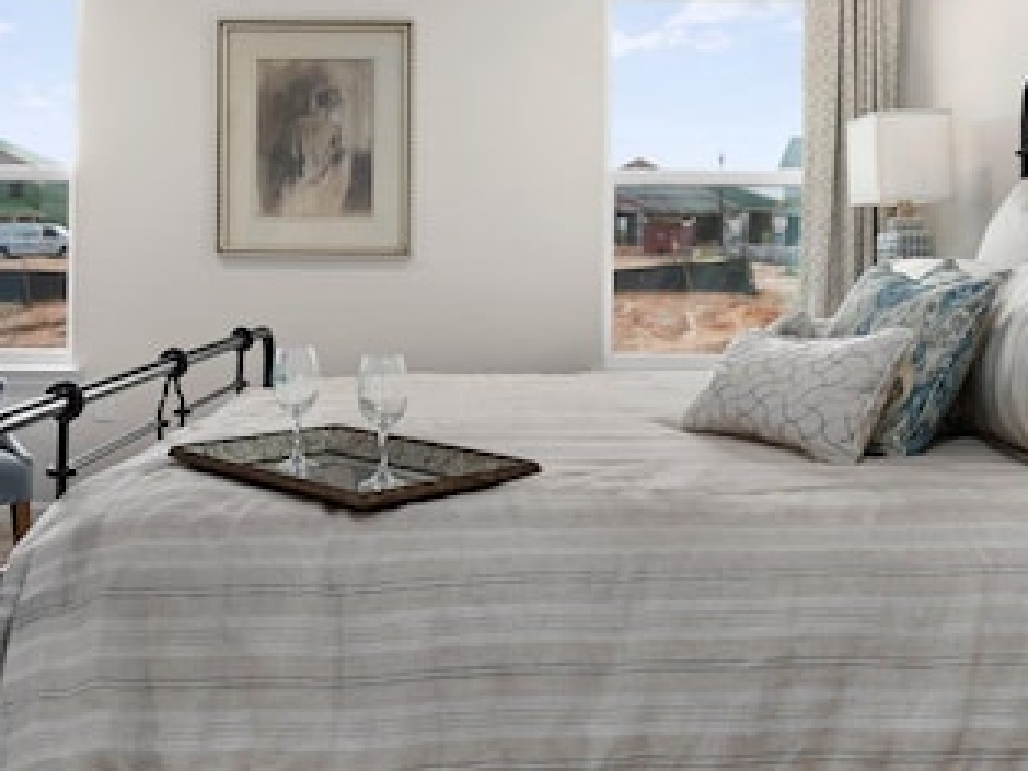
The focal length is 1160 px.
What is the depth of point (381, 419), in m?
1.84
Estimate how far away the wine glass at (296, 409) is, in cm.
196.0
